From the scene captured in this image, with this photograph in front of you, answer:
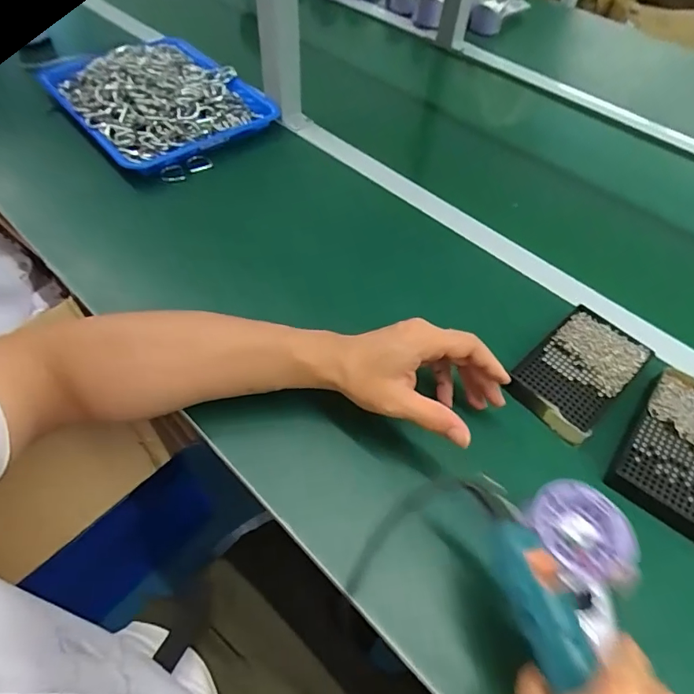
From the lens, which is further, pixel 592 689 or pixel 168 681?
pixel 168 681

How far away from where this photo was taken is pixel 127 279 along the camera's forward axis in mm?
808

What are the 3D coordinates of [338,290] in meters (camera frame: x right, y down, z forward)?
(-0.013, -0.091, 0.746)

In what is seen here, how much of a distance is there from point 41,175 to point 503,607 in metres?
0.94

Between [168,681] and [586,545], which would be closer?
[586,545]

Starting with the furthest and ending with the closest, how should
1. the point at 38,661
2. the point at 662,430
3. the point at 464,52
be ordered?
the point at 464,52 > the point at 662,430 > the point at 38,661

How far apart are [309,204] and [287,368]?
353 millimetres

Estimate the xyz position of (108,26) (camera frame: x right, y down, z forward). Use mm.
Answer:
(-448, -601, 866)

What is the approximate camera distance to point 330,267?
729 mm

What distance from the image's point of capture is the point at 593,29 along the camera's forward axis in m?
1.11

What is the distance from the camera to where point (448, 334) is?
37.7cm

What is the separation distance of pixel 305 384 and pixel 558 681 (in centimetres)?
26.2

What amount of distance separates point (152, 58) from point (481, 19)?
0.69 metres

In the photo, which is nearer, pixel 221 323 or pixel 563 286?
pixel 221 323

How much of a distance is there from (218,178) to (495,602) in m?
0.60

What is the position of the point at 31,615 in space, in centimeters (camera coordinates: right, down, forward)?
(-22.2, 18.9, 32.5)

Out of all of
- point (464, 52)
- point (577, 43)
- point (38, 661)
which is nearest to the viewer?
point (38, 661)

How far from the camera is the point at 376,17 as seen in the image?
1.03 m

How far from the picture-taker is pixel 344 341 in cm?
40.0

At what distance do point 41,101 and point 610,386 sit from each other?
915 millimetres

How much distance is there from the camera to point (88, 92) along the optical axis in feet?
2.24

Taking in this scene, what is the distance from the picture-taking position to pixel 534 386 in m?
0.46

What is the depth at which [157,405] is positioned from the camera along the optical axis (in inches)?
15.69
